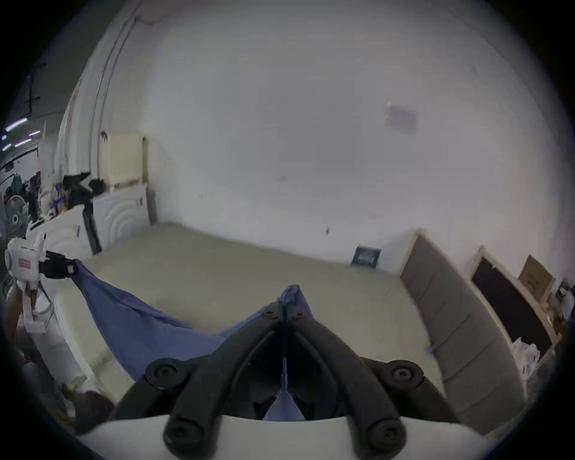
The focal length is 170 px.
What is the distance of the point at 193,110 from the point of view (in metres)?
0.982

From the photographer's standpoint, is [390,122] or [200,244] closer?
[390,122]

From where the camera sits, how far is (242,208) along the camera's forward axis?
1140mm

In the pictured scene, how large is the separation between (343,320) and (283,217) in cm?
70.3

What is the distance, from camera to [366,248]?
1048 mm

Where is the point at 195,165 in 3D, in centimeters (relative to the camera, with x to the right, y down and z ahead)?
(-70.1, -49.6, 111.5)

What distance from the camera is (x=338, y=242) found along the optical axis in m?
1.074

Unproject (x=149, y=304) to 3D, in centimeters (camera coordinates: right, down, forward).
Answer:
(-61.2, 33.0, 54.4)

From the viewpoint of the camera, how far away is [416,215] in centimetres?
90.3

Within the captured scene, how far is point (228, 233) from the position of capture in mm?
1221

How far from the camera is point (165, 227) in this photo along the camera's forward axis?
130.5 centimetres

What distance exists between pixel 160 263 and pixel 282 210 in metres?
0.840

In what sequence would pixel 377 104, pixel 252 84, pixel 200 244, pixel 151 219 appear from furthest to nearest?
1. pixel 151 219
2. pixel 200 244
3. pixel 252 84
4. pixel 377 104

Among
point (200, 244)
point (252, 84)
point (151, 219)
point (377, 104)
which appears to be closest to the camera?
point (377, 104)

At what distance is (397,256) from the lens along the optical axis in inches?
39.70

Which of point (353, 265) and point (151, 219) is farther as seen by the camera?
point (151, 219)

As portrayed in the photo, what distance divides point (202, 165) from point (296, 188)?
2.390 ft

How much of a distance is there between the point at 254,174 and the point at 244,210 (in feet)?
0.840

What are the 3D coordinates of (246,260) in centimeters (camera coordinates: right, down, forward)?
(-26.9, 19.8, 107.9)

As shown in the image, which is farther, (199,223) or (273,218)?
(199,223)

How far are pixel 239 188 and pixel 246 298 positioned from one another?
0.711 meters

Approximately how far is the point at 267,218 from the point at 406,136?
3.491 feet

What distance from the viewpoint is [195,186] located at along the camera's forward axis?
1.169 meters
